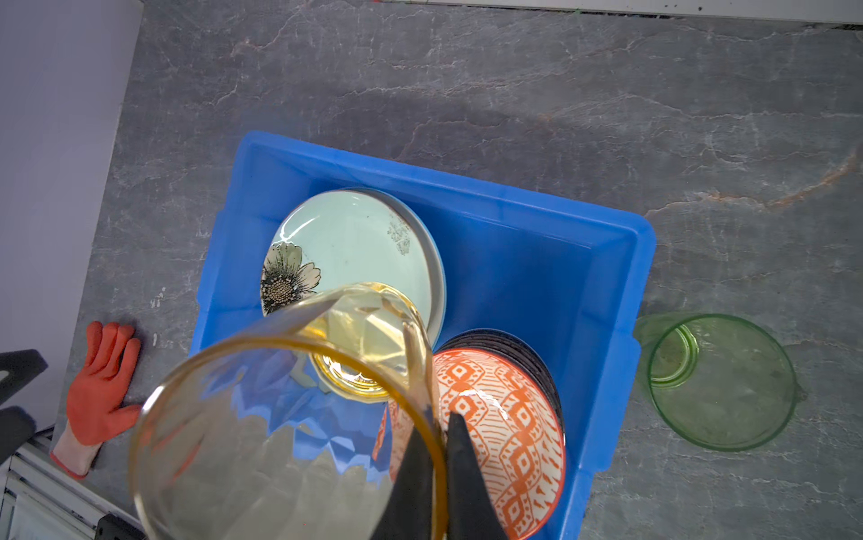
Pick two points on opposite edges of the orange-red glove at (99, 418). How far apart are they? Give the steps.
Real span ≈ 22.7 cm
Edge pixels: (82, 478), (126, 325)
Span in pixels = sqrt((126 - 82)^2 + (478 - 325)^2) = 159 px
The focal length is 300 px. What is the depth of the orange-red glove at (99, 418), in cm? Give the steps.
Depth = focal length * real span / span in pixels = 300 * 22.7 / 159 = 42.8 cm
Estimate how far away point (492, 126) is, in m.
0.333
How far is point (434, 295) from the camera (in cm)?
28.7
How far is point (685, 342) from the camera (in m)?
0.280
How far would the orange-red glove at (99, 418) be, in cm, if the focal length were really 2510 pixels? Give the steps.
Depth = focal length * real span / span in pixels = 2510 * 22.7 / 159 = 358.3 cm
